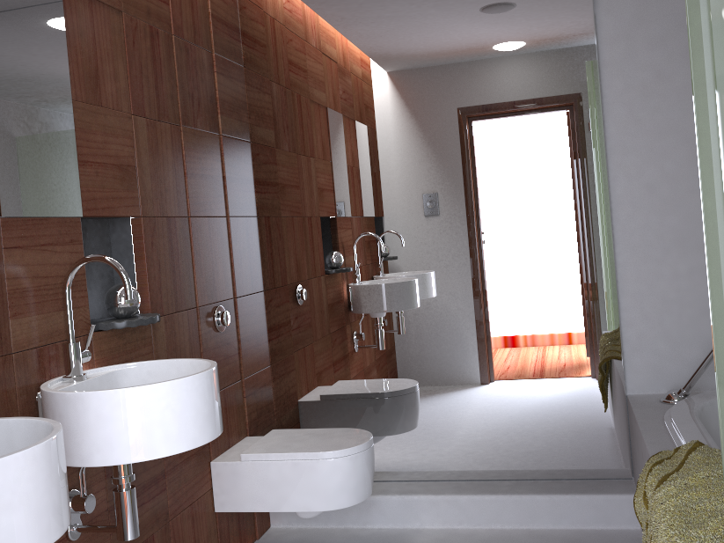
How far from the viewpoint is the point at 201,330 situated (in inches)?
108

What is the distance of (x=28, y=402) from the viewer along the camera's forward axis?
6.13 feet

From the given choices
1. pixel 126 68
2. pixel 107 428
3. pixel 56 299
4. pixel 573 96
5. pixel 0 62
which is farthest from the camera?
pixel 573 96

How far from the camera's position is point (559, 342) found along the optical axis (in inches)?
120

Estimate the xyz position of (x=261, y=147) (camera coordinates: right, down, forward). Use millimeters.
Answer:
(-425, -525, 3292)

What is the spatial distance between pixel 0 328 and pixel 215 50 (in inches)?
62.5

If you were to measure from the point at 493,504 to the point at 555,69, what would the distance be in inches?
66.2

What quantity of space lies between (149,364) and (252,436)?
3.36ft

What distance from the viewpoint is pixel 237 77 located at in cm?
321

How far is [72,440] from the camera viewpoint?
175cm

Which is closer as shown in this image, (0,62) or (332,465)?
(0,62)

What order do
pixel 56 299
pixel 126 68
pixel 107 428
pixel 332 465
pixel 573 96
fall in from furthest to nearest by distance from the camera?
pixel 573 96
pixel 332 465
pixel 126 68
pixel 56 299
pixel 107 428

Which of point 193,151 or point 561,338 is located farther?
point 561,338

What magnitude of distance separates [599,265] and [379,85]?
113 cm

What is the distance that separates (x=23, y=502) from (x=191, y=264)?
1.54 meters

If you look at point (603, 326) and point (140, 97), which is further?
point (603, 326)

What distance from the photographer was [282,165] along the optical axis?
3.27 meters

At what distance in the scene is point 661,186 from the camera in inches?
116

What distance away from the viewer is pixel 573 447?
306 cm

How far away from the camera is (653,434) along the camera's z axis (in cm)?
246

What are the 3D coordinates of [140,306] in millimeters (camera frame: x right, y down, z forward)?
(-691, 109, 2447)

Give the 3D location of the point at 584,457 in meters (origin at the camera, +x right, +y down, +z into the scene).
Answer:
(0.87, 0.72, 3.05)

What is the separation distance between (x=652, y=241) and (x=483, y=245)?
0.64 m
